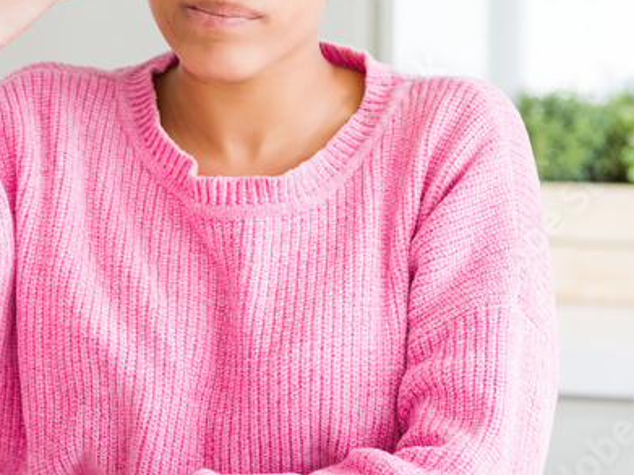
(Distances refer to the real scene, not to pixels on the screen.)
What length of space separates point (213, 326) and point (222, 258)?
0.06m

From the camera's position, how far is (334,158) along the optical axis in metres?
1.15

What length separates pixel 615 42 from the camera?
2.47 meters

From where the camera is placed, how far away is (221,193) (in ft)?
3.69

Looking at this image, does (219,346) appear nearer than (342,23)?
Yes

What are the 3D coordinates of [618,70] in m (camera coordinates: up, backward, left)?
(0.29, -2.47, -0.52)

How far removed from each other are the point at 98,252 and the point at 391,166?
0.25 meters

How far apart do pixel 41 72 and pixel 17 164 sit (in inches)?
4.2

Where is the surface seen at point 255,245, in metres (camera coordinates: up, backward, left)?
(-0.01, -1.11, 0.05)

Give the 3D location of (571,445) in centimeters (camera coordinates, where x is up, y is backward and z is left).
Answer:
(-27, -185, -33)

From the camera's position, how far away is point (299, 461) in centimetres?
109

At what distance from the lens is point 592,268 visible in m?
2.15

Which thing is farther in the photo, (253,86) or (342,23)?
(342,23)

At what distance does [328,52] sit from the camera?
126 centimetres

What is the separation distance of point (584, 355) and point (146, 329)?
0.87 m

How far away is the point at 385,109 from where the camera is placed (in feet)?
3.88

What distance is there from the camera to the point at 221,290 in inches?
43.8

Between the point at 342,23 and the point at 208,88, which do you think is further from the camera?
the point at 342,23

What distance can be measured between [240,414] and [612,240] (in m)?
1.19

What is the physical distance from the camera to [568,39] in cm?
249

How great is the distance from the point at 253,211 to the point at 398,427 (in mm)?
205
